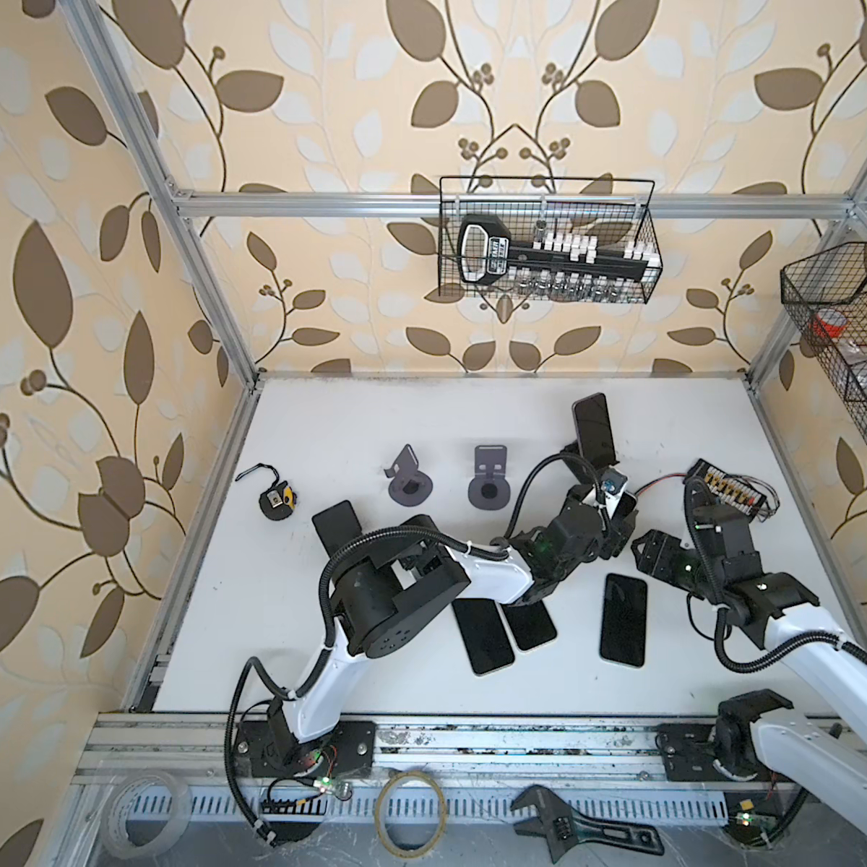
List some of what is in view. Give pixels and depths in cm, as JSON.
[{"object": "dark phone on left stand", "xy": [479, 619], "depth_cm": 86.7}, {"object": "silver-edged black phone", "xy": [532, 625], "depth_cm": 85.5}, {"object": "black square phone stand", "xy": [337, 524], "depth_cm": 88.1}, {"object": "black circuit board with wires", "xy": [751, 493], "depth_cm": 101.2}, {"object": "yellow black tape measure", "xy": [283, 498], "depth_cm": 98.8}]
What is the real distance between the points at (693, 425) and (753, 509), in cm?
23.4
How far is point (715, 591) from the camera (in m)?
0.618
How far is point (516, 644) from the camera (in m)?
0.844
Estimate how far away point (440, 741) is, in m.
0.762
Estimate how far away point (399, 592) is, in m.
0.527
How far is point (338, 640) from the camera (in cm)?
56.0
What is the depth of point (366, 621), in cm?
51.6
